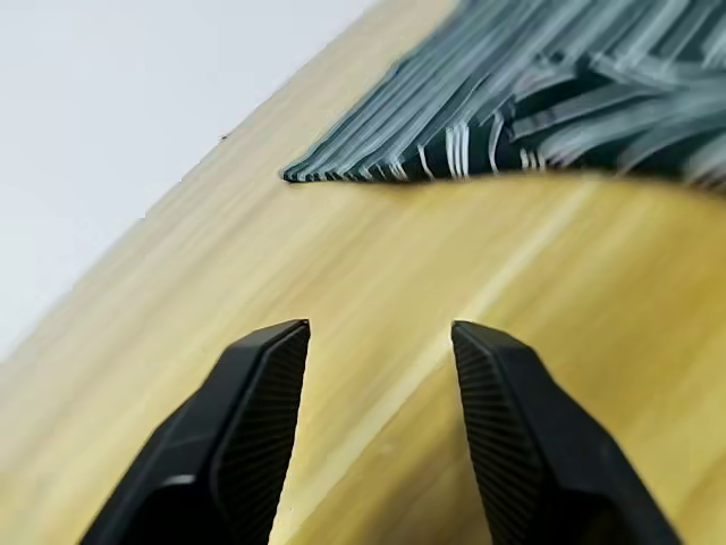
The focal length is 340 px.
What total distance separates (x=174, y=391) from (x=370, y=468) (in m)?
0.14

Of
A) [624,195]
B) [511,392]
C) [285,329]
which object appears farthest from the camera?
[624,195]

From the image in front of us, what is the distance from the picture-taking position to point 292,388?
0.09m

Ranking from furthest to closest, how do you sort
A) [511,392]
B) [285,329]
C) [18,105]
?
1. [18,105]
2. [285,329]
3. [511,392]

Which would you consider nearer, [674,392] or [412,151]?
[674,392]

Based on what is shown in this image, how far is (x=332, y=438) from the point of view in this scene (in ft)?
0.40

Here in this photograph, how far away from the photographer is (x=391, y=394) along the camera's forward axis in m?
0.12

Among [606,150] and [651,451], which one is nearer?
[651,451]

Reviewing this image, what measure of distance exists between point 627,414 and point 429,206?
0.13 metres

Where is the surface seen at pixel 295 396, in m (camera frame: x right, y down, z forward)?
(-0.019, 0.027, 0.091)

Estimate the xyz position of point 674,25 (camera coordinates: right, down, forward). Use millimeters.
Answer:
(155, -137, 169)

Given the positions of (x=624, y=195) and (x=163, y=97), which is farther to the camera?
(x=163, y=97)

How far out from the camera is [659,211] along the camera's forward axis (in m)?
0.11

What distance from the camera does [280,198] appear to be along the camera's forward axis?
31.9cm

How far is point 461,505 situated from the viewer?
0.09 meters

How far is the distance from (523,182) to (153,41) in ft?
2.49

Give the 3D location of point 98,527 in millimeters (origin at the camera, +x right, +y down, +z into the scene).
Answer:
(-37, 32, 47)

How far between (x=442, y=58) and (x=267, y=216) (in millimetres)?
221

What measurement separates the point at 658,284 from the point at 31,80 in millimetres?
854

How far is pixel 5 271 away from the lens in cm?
61.6

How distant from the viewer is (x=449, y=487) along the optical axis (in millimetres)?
94

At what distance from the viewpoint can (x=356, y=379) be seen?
0.13m

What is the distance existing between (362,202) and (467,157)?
2.90 inches
